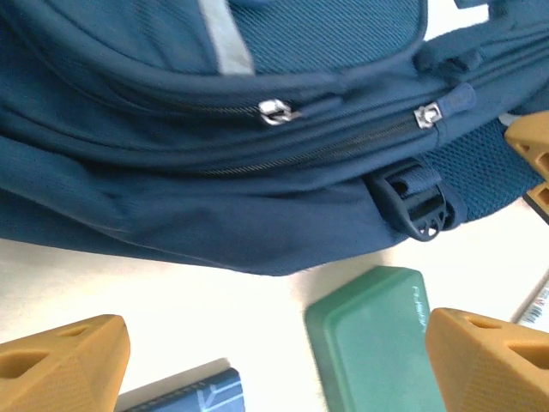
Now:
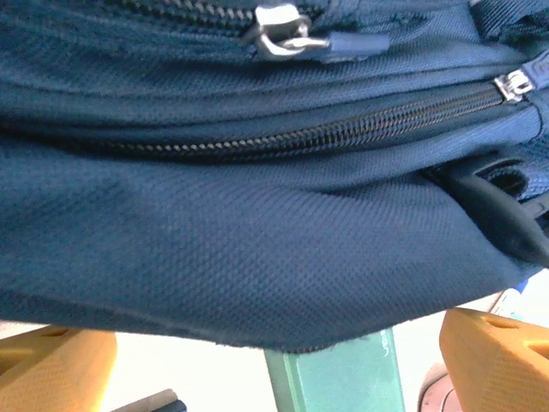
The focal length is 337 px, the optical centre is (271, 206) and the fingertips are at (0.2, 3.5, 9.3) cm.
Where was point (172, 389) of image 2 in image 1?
[226, 358]
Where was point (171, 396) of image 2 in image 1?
[225, 364]
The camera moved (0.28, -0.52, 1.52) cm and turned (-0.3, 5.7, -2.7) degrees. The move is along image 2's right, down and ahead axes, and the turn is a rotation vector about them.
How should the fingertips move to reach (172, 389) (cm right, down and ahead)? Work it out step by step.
In image 1: (226, 358)
Lens distortion: small
Corrected for the turn = (226, 358) rotated by (0.3, -5.7, 2.7) degrees = (184, 356)
Shift in y = 356 - 389 = -33 px
Pixels from centre = 356 - 206 = 150 px
Depth = (focal length · move down - pixels from centre · move ahead) / shift = (337 · (-0.52) - 150 · 1.52) / (-33) = (-175.24 - 228) / (-33) = -403.24 / (-33) = 12.2 cm
Right of the camera = (x - centre x) · depth / focal length = (172 - 271) · 12.2 / 337 = -3.6 cm
Down from the camera = (y - centre y) · depth / focal length = (389 - 206) · 12.2 / 337 = 6.6 cm
From the fingertips = (right, down, depth) - fingertips = (-3.6, 6.6, 12.2) - (0.2, 3.5, 9.3) = (-3.8, 3.1, 2.9) cm
Between the fingers? no
